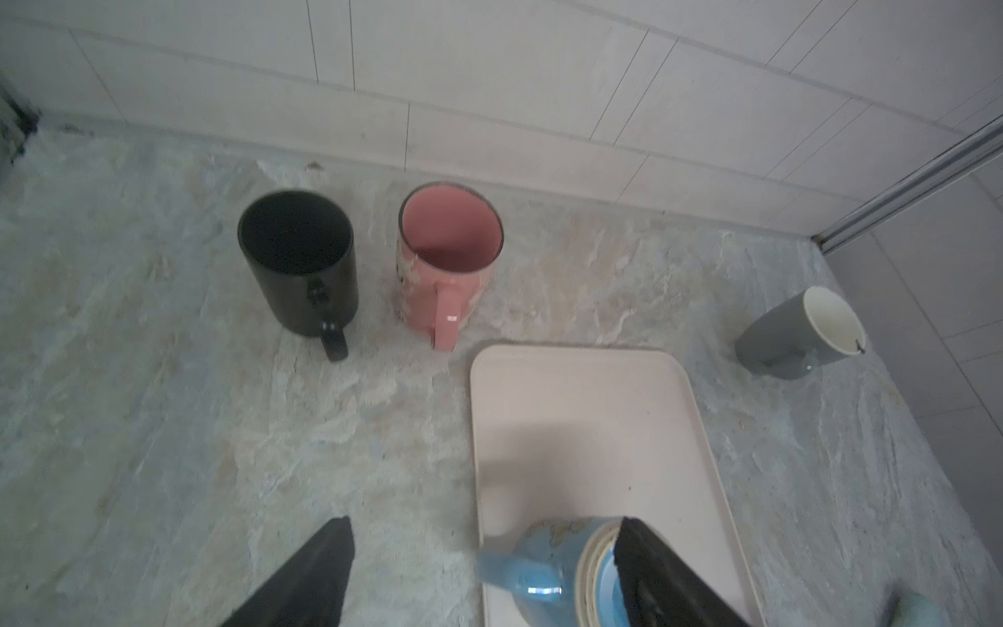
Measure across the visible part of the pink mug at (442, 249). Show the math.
True size ~ 13.6 cm
Edges: (411, 328), (467, 188)
Size in pixels = sqrt((467 - 411)**2 + (328 - 188)**2) = 151 px
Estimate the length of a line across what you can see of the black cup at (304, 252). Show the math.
True size ~ 11.9 cm
Edges: (274, 192), (343, 331)
Size in pixels = sqrt((343 - 274)**2 + (331 - 192)**2) = 155 px
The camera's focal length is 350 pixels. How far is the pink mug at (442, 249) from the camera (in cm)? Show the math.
Depth = focal length * true size / size in pixels = 350 * 13.6 / 151 = 31.5 cm
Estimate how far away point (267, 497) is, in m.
0.277
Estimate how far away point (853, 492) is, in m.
0.433
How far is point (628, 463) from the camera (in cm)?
36.7
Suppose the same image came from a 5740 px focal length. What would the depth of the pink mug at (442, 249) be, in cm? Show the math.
Depth = focal length * true size / size in pixels = 5740 * 13.6 / 151 = 517.0 cm
